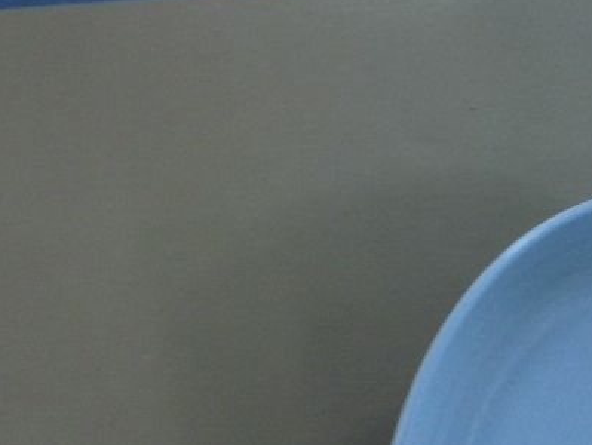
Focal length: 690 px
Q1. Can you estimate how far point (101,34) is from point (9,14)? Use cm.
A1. 2.9

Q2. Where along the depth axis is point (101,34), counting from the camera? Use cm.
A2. 22.7

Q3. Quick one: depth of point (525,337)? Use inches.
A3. 7.7

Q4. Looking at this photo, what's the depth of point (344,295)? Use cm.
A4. 22.4

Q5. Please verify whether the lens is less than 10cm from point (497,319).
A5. No

